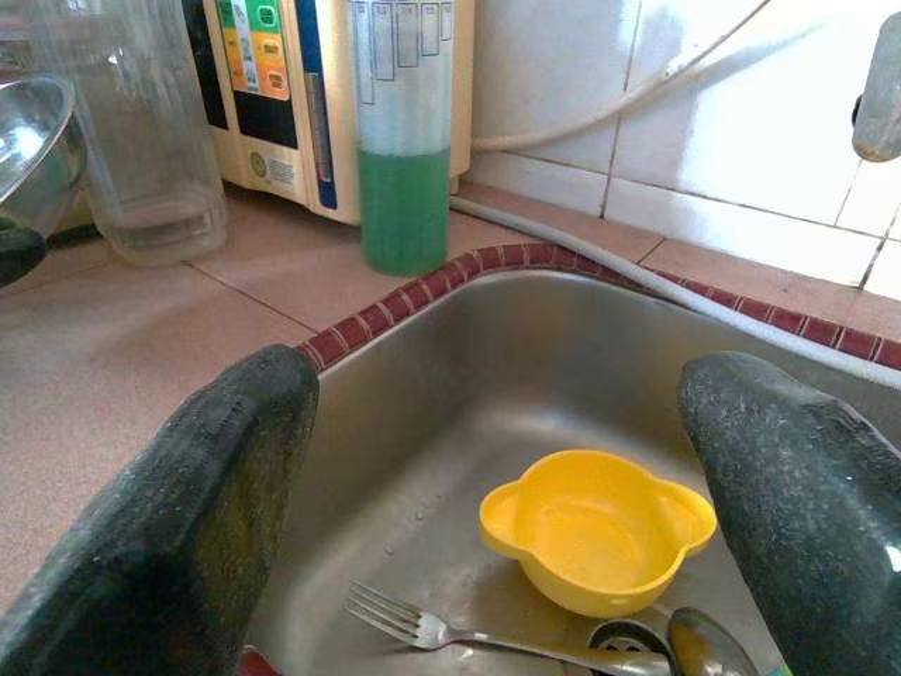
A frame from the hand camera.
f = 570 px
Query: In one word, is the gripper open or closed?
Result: Open
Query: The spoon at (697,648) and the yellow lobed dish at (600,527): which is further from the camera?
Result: the yellow lobed dish
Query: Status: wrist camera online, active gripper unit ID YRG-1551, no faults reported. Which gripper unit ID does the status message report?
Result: YRG-1551
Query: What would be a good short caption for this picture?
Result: A gripper reaches over a kitchen sink with a few dishes in it.
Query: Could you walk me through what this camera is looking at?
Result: The camera looks down into a metal kitchen sink holding a yellow bowl with two side tabs, a fork and a spoon. On the tiled counter behind it are a clear bottle of green liquid, a tall clear container and a cream-coloured appliance. Two dark gripper fingers reach in from the lower left and right.
